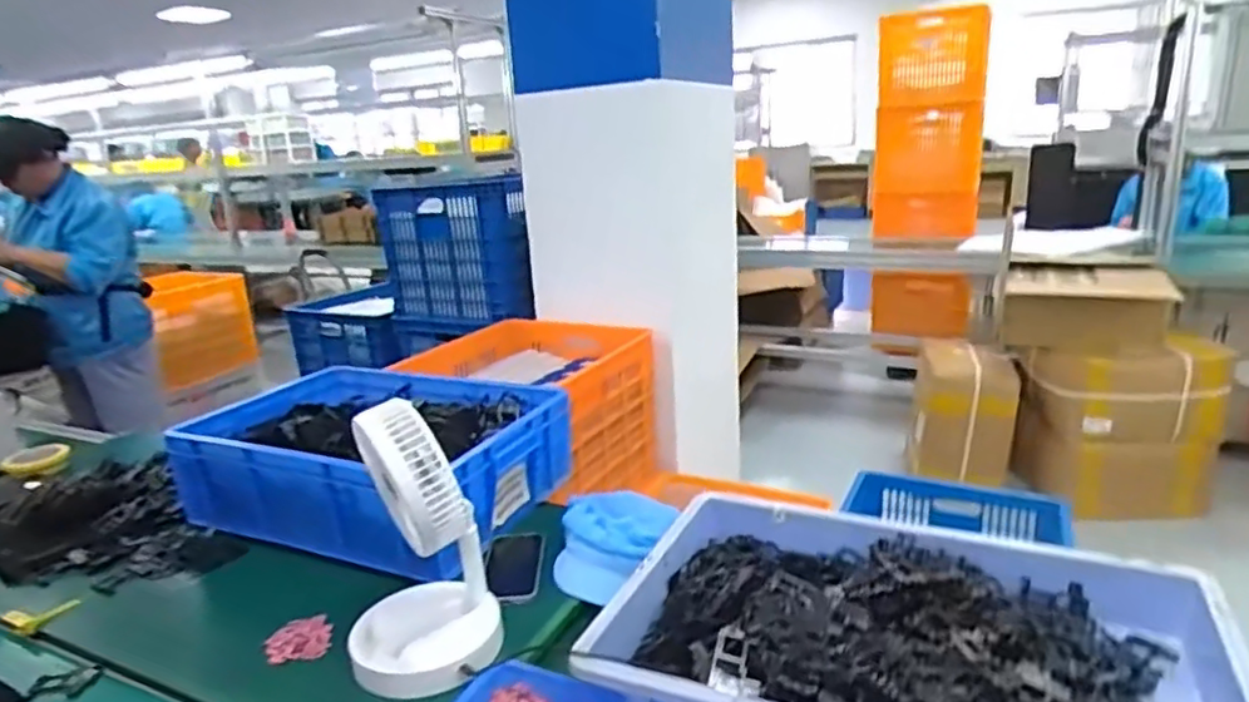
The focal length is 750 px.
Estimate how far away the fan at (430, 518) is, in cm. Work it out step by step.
Opposite edges: (406, 399), (400, 700)
Real span ≈ 32.3 cm
Span in the image = √((406 - 400)² + (700 - 399)²) = 301 px
Distance = focal length × real span / span in the image = 750 × 32.3 / 301 = 80.5 cm
